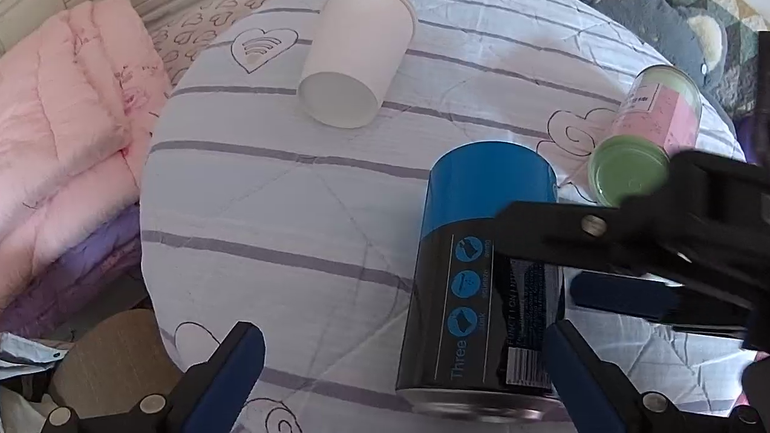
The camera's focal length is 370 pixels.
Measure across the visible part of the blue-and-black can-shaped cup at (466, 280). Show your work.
True span ≈ 5.8 cm
Edges: (414, 279), (563, 283)
Span in the image = √((563 - 414)² + (283 - 279)²) = 149 px
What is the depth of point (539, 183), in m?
0.155
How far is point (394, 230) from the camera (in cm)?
20.2
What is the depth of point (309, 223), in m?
0.201
